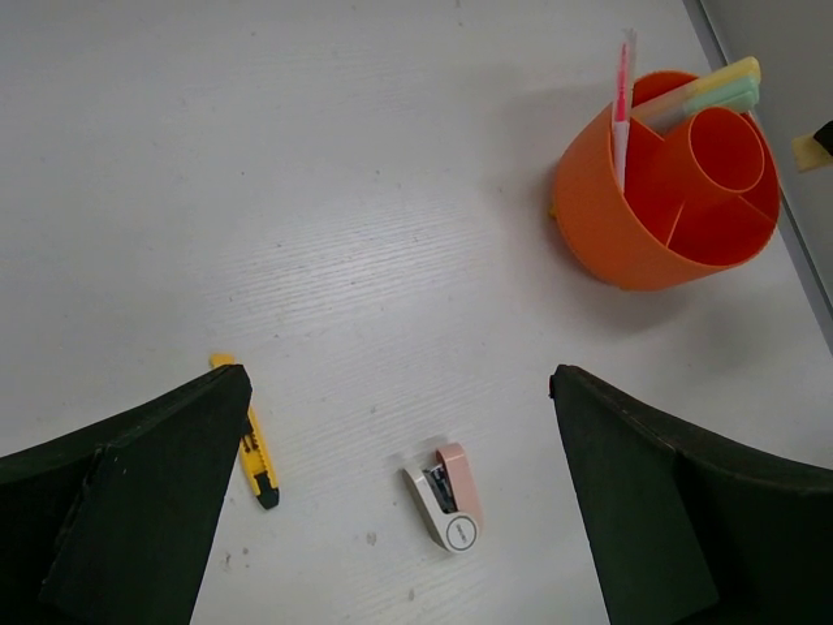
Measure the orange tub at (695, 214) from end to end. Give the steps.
Physical size ≈ 16.1 cm
Edges: (553, 197), (779, 200)
Size in pixels = √((779 - 553)² + (200 - 197)²) = 226 px
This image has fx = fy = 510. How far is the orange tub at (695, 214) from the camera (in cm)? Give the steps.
Distance = focal length × physical size / size in pixels = 510 × 16.1 / 226 = 36.3 cm
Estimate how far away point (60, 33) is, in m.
0.34
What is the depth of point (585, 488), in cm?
12.4
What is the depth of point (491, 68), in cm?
43.6
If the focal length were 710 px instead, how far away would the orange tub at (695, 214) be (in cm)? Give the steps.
Distance = focal length × physical size / size in pixels = 710 × 16.1 / 226 = 50.6 cm
